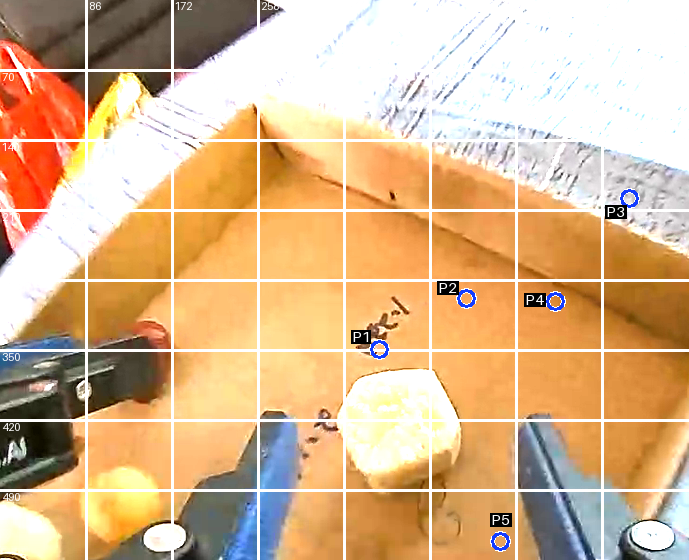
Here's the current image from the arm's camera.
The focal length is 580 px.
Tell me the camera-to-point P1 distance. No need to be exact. The camera is 19 cm from point P1.
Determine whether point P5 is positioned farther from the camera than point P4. no
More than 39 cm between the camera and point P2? no
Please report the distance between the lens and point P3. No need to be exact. Point P3 sits about 19 cm away.
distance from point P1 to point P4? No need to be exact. My estimate is 6 cm.
